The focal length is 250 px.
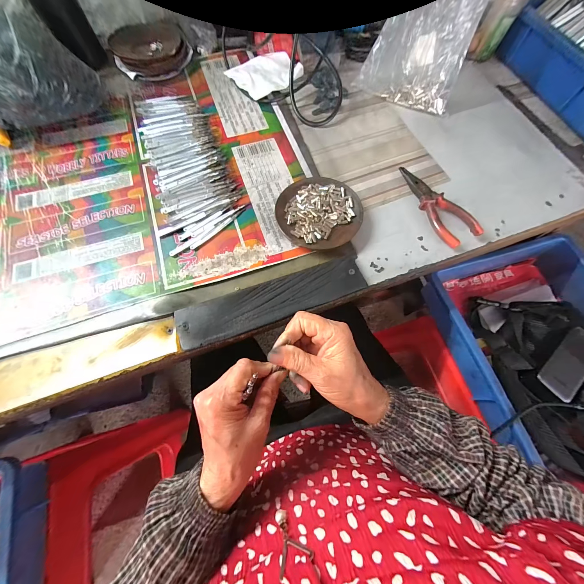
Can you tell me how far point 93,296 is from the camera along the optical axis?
0.302 metres

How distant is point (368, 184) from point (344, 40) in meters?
0.340

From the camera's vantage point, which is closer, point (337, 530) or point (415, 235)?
point (337, 530)

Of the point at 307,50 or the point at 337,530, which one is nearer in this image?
the point at 337,530

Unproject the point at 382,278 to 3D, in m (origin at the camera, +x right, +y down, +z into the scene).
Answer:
(0.117, -0.017, 0.327)

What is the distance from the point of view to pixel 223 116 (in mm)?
424

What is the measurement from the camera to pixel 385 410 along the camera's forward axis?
237 millimetres

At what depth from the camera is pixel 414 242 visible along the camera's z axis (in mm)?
349

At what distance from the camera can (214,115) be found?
1.381 feet

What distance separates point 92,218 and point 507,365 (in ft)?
2.200

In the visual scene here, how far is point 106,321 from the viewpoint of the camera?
28.7 cm

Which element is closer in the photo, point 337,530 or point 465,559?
point 465,559

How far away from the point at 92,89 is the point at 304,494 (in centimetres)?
62.7

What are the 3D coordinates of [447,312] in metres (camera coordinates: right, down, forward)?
(0.260, 0.034, 0.421)

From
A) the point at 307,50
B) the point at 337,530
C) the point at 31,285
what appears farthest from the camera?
the point at 307,50

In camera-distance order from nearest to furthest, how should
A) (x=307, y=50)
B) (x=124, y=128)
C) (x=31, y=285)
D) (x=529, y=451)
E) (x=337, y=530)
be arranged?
(x=337, y=530), (x=31, y=285), (x=529, y=451), (x=124, y=128), (x=307, y=50)

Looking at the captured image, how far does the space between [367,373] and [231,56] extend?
0.590 meters

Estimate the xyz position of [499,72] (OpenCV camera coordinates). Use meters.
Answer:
(0.408, -0.432, 0.497)

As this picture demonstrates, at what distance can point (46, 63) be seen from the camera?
1.109 ft

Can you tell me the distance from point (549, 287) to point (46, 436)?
137.4cm

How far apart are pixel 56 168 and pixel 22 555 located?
0.505m

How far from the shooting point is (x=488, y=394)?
0.386 m

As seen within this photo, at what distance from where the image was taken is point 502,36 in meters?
0.476
